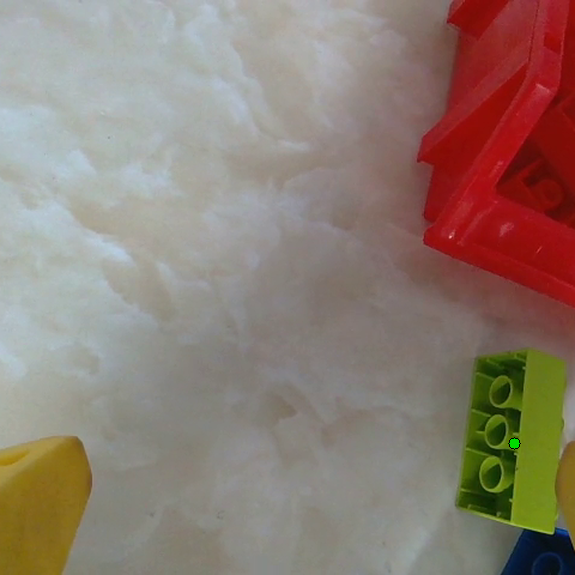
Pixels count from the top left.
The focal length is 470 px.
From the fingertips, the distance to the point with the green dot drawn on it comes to 11.3 centimeters.
